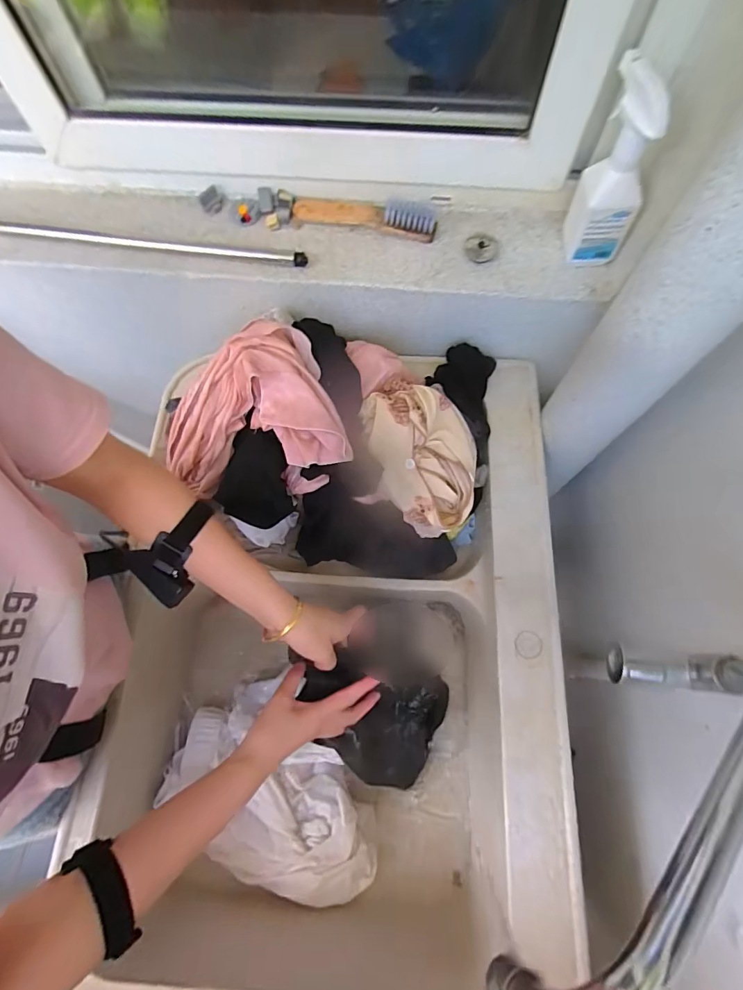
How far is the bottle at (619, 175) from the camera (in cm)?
51.3
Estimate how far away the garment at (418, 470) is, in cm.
60.0
